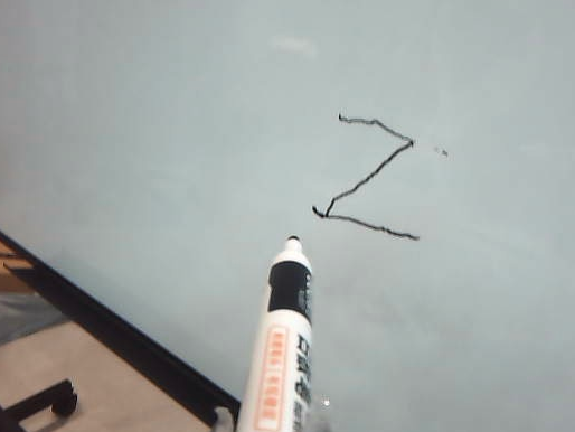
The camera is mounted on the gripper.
distance camera pixel (534, 33)
I need it in centimeters. 25.1 cm.
Along the viewing direction, how far away is pixel (247, 49)? I need it in centimeters. 37.1 cm.
From the camera, how far is pixel (54, 119)? I need it in centimeters. 55.7 cm.
